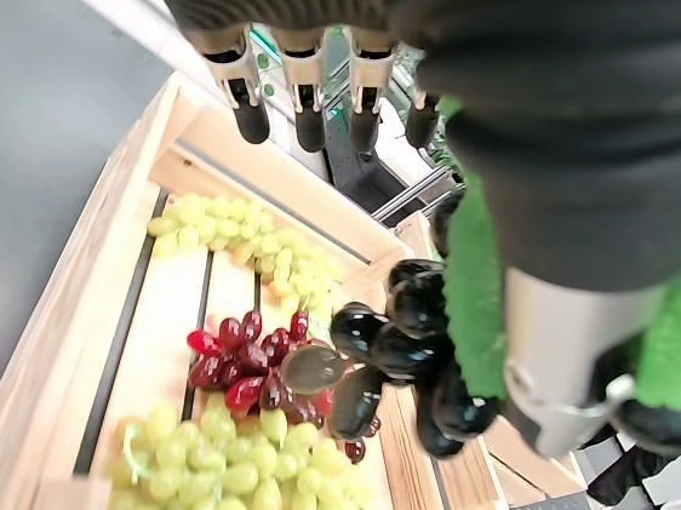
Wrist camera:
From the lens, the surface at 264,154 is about 43.4 centimeters away.
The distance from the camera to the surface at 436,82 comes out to 6.1 centimeters.
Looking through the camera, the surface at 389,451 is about 41.0 centimeters away.
